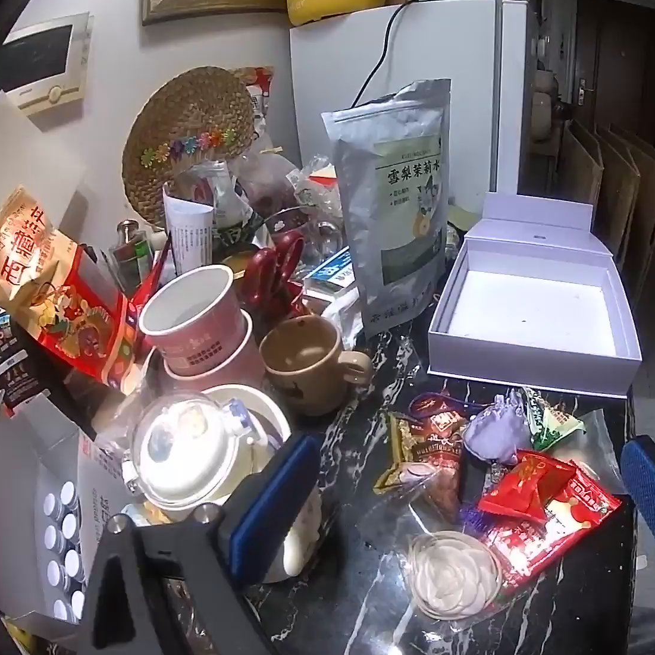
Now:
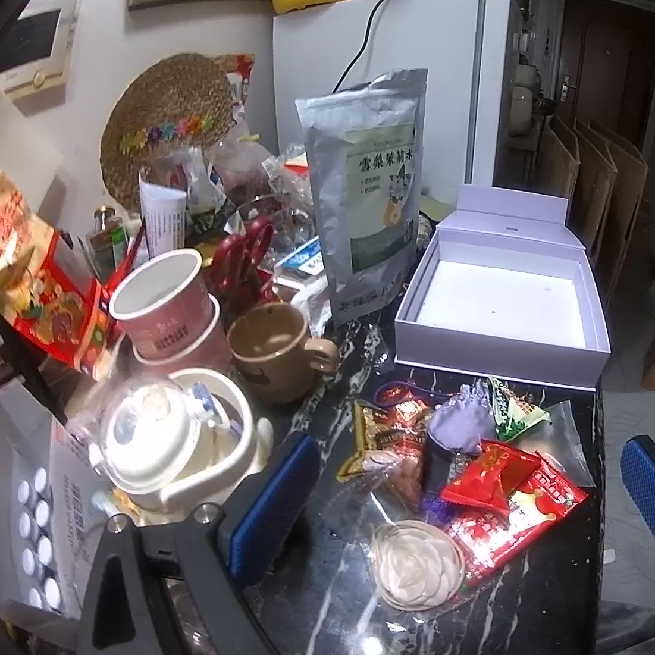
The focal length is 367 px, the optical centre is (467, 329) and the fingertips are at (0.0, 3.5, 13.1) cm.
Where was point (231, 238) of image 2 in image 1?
[262, 252]
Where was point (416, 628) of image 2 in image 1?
[452, 637]
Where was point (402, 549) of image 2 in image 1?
[439, 559]
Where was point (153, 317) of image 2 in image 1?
[185, 333]
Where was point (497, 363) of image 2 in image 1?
[529, 373]
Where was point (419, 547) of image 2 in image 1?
[456, 557]
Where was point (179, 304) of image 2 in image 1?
[212, 320]
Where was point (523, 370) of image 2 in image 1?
[555, 379]
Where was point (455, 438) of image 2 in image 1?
[491, 449]
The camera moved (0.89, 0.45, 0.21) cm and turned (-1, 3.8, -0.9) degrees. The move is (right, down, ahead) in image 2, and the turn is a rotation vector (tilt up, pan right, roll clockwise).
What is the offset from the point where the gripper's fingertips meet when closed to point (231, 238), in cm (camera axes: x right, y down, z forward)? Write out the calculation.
In image 1: (262, 252)
Lens distortion: too large to triangulate
Depth ~ 23.6 cm
Right of the camera ~ -18.4 cm
Down from the camera ~ -7.1 cm
From the fingertips = (right, down, depth) - fingertips = (-18.4, -7.1, 23.6) - (0.0, 3.5, 13.1) = (-18.4, -10.6, 10.5) cm
Is that point where the fingertips would close? no
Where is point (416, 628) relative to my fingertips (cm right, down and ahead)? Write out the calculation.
In image 1: (452, 637)
Lens distortion: too large to triangulate
Depth ~ 19.6 cm
Right of the camera ~ -3.6 cm
Down from the camera ~ 21.5 cm
From the fingertips = (right, down, depth) - fingertips = (-3.6, 21.5, 19.6) - (0.0, 3.5, 13.1) = (-3.6, 18.0, 6.5) cm
Is that point where the fingertips would close? no
